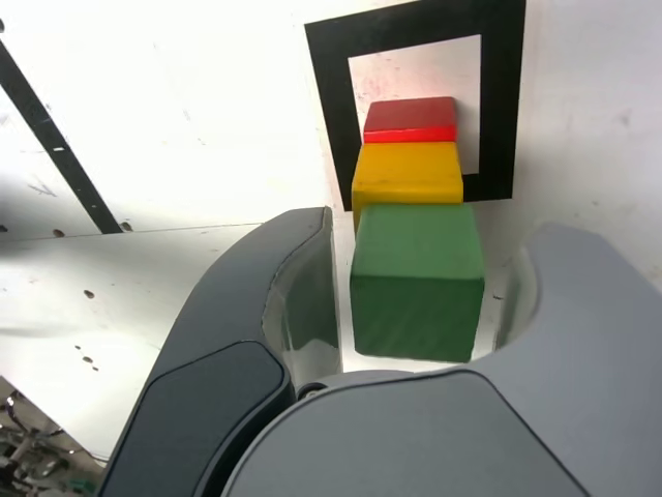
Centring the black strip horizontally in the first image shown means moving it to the right.
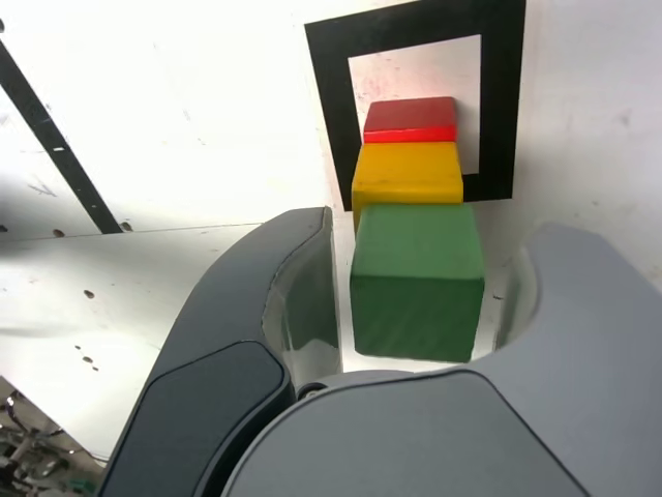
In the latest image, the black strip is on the left.
